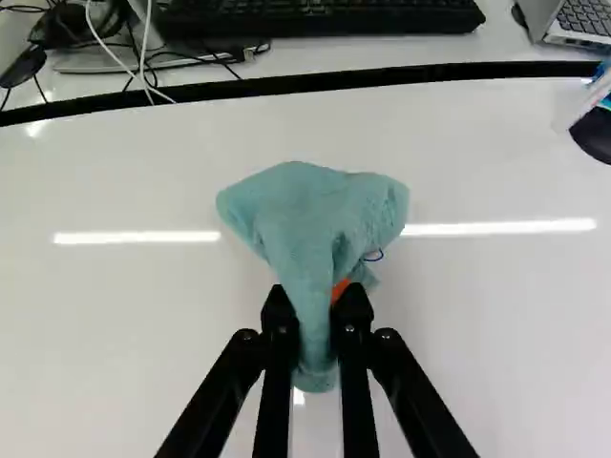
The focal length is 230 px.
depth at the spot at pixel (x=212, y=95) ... 31.3 cm.
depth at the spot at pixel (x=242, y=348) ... 11.7 cm.
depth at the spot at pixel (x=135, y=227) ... 24.3 cm.
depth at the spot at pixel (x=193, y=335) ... 20.4 cm.
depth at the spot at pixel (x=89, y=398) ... 19.0 cm.
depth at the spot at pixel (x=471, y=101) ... 27.8 cm.
